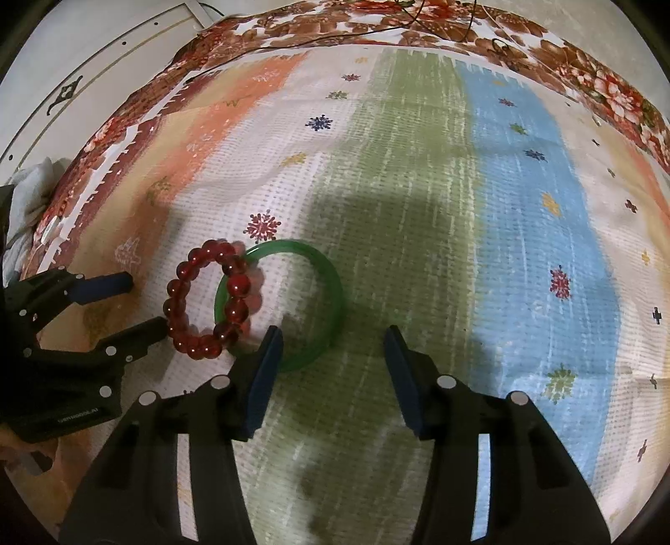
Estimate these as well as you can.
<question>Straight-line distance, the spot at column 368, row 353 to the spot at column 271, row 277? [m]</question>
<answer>About 0.066 metres, straight-line.</answer>
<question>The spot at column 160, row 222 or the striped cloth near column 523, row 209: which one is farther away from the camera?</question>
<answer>That's the spot at column 160, row 222.</answer>
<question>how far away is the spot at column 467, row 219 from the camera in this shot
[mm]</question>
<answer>Depth: 139 millimetres.</answer>
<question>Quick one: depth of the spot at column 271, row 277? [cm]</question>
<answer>14.0 centimetres or so.</answer>
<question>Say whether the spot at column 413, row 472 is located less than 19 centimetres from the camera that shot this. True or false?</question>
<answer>True</answer>
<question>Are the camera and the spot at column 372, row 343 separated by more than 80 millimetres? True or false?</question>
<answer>True</answer>
